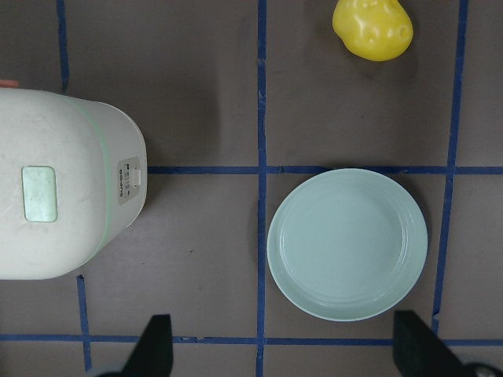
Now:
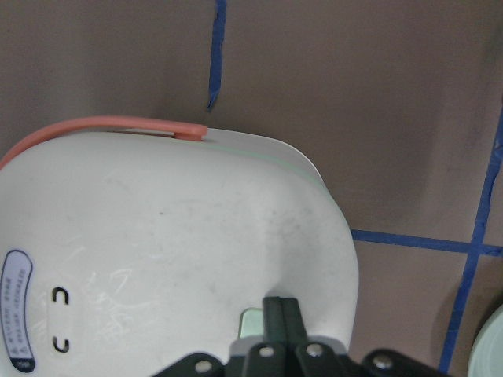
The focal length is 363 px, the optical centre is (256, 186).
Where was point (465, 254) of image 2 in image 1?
[257, 175]
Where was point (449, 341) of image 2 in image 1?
[260, 242]
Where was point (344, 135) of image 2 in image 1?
[158, 99]
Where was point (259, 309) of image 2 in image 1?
[29, 165]
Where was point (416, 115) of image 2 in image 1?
[203, 80]
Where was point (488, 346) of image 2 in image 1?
[280, 238]
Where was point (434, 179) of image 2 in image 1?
[224, 123]
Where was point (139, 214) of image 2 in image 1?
out of view
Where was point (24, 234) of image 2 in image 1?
out of view
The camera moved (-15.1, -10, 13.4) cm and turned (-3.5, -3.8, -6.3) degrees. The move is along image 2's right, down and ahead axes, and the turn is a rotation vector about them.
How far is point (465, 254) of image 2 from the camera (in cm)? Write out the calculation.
Match in image 1: (257, 175)
Lens distortion: small
Corrected for the turn = (257, 175) rotated by (3.5, 3.8, 6.3) degrees = (284, 154)
Parallax in x = 284 - 465 = -181 px
Pixels from centre = 284 - 256 = 28 px
Depth = (focal length × move right - pixels from centre × move ahead) / parallax = (363 × (-15.1) - 28 × 13.4) / (-181) = (-5481.3 - 375.2) / (-181) = -5856.5 / (-181) = 32.4 cm
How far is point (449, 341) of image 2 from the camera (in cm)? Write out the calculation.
Match in image 1: (260, 242)
Lens distortion: small
Corrected for the turn = (260, 242) rotated by (3.5, 3.8, 6.3) degrees = (279, 221)
Parallax in x = 279 - 449 = -170 px
Pixels from centre = 279 - 256 = 23 px
Depth = (focal length × move right - pixels from centre × move ahead) / parallax = (363 × (-15.1) - 23 × 13.4) / (-170) = (-5481.3 - 308.2) / (-170) = -5789.5 / (-170) = 34.1 cm
